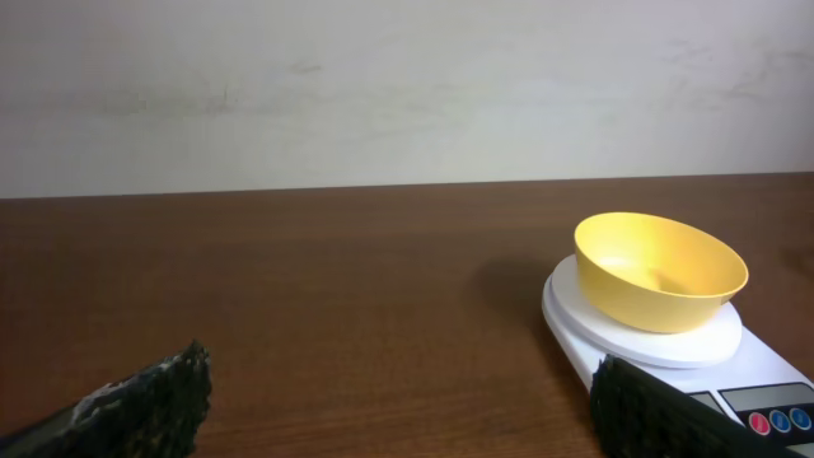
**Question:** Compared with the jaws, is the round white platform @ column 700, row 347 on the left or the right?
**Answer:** Right, that's it.

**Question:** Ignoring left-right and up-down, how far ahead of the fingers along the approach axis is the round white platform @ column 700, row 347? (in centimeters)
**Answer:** Around 15.6 cm to go.

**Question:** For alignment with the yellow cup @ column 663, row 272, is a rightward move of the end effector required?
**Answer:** yes

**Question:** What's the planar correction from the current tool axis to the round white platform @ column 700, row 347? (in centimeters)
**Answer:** Move 21.1 cm to the right and 13.3 cm down.

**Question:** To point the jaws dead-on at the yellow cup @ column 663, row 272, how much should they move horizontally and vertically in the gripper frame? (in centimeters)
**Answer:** To center the yellow cup @ column 663, row 272 on the tool axis, the gripper moves 22.4 cm to the right and 11.9 cm down.

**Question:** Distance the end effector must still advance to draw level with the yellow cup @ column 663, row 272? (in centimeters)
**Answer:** 23.5 cm from the fingertips.

